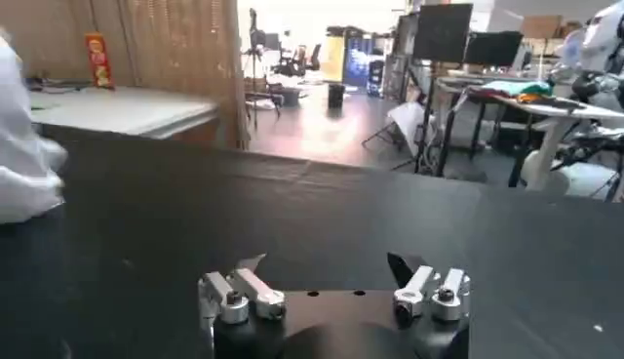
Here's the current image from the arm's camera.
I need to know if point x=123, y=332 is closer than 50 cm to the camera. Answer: Yes.
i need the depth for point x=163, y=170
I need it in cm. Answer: 57.2 cm.
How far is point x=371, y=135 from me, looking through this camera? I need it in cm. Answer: 394.8 cm.
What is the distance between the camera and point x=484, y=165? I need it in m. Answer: 3.176 m.
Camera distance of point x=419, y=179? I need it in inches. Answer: 22.9 in.
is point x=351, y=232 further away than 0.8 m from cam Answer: No.
